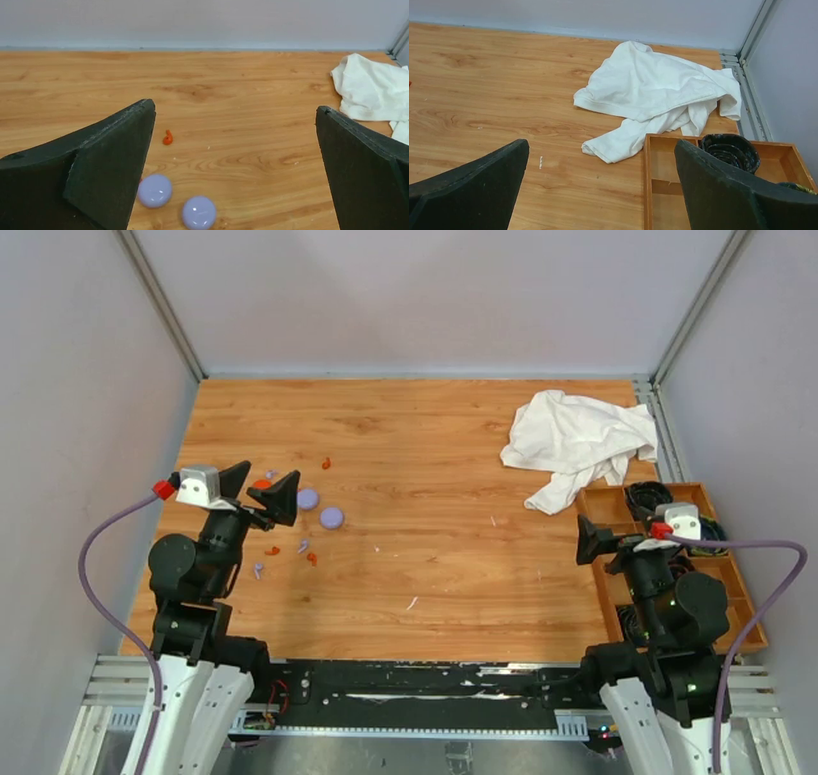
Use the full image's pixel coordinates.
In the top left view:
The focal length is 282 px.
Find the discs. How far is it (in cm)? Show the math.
Pixel: (154, 191)
Opposite edges: (151, 174), (158, 207)
Apparent size = √((158 - 151)² + (207 - 174)²) = 34 px
Actual size ≈ 4.7 cm
Depth = focal length · actual size / apparent size = 282 · 4.7 / 34 = 39.0 cm
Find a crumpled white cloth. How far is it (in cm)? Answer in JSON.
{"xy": [387, 94], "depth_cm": 69.8}
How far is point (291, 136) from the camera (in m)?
0.571
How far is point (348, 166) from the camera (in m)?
0.103
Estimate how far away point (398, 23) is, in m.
0.936
